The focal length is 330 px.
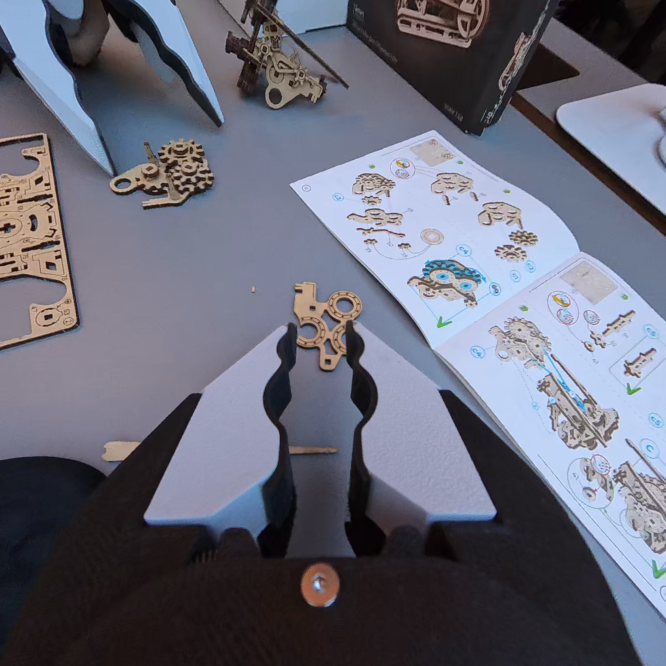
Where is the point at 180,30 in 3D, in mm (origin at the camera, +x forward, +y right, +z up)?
(226, -99, 194)

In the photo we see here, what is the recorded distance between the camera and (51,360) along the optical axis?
0.528 ft

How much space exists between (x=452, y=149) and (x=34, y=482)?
0.332 meters

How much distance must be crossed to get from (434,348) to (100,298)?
0.187 metres

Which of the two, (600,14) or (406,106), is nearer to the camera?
(406,106)

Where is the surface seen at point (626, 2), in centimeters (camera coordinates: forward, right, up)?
(178.6, 144.4, 161.7)

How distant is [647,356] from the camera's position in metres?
0.198

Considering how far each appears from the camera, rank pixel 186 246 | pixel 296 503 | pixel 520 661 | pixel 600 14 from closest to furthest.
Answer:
1. pixel 520 661
2. pixel 296 503
3. pixel 186 246
4. pixel 600 14

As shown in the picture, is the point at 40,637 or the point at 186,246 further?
the point at 186,246

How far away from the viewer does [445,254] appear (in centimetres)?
21.7

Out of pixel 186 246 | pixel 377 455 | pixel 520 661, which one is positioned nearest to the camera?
pixel 520 661

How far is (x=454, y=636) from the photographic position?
0.042 meters

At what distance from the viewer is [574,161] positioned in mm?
288

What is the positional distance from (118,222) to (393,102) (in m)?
0.247

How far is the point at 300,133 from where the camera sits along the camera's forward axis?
0.269 metres

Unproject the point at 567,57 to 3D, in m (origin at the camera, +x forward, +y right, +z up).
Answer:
(0.379, 0.249, 0.290)

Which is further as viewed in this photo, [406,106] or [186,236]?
[406,106]

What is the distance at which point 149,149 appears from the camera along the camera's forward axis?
0.231m

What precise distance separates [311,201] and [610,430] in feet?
0.731

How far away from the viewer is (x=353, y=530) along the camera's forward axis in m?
0.139

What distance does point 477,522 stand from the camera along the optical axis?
6.1 cm

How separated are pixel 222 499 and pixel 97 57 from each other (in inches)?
15.28

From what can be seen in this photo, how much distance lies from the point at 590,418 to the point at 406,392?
144 millimetres
